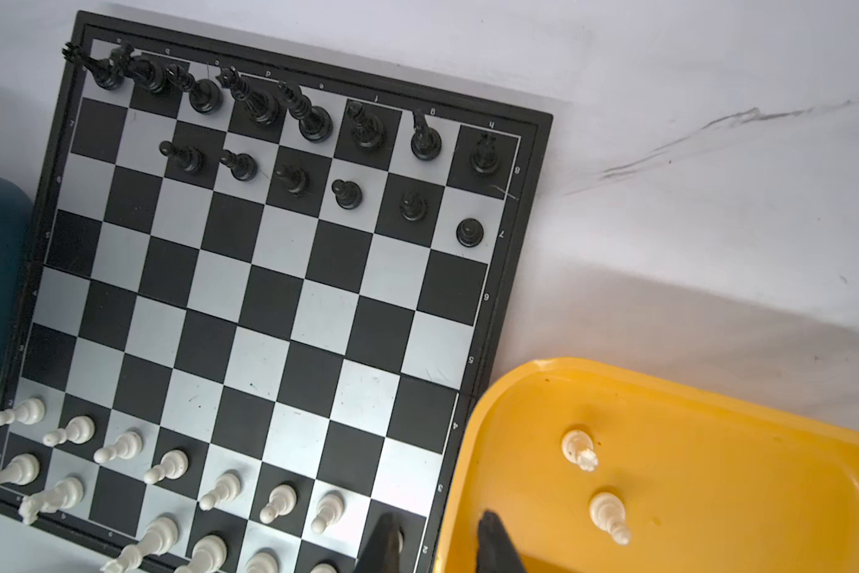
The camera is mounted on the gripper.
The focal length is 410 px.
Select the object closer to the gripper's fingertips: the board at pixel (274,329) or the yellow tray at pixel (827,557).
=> board
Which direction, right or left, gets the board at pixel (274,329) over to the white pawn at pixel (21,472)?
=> left
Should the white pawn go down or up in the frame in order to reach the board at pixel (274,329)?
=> up
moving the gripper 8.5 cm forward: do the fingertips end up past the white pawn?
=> No.
